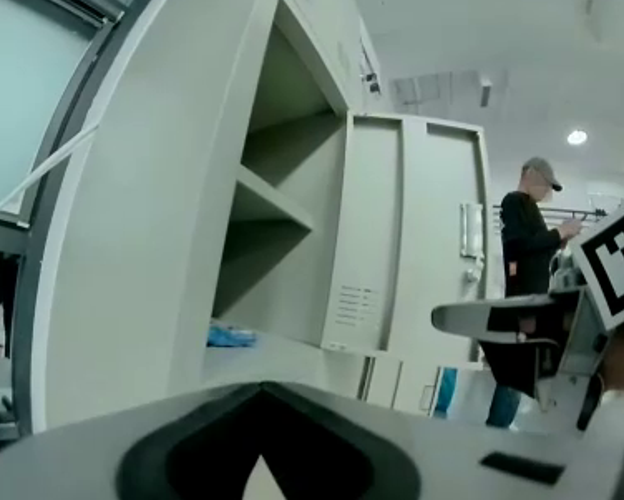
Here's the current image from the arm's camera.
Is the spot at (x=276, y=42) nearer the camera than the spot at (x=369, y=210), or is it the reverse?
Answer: The spot at (x=276, y=42)
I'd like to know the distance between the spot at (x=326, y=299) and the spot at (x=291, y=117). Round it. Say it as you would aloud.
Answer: Thirty-eight centimetres
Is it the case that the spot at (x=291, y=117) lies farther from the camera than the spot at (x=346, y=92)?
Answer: Yes
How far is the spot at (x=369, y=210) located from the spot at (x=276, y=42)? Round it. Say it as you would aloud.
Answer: Twenty-nine centimetres
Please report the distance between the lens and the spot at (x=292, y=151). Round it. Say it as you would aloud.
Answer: Fifty centimetres
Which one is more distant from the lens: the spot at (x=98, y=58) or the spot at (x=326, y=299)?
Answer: The spot at (x=98, y=58)
